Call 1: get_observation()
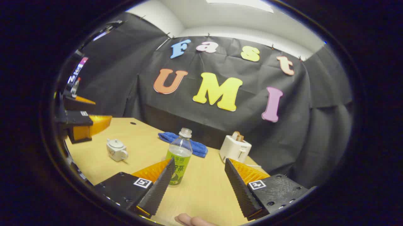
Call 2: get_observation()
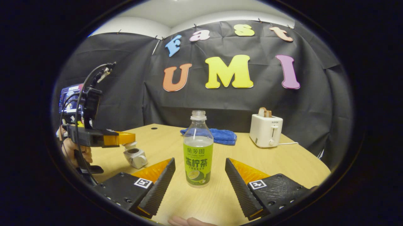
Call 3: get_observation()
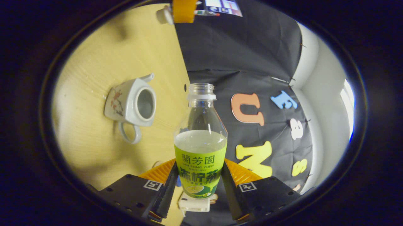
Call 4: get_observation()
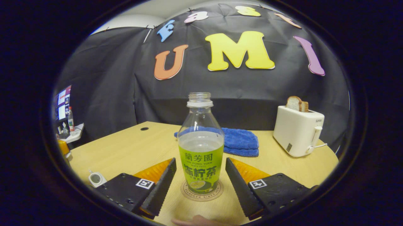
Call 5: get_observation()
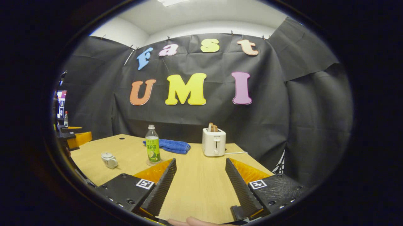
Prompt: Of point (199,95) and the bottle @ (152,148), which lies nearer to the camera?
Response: The bottle @ (152,148).

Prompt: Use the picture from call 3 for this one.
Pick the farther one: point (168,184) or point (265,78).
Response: Point (265,78).

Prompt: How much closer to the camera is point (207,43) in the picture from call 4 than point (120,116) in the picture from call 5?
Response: 42.4 centimeters.

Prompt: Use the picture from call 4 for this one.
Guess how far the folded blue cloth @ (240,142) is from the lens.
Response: 30.6 centimeters.

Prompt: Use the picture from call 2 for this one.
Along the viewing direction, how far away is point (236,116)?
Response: 65.9 centimeters.

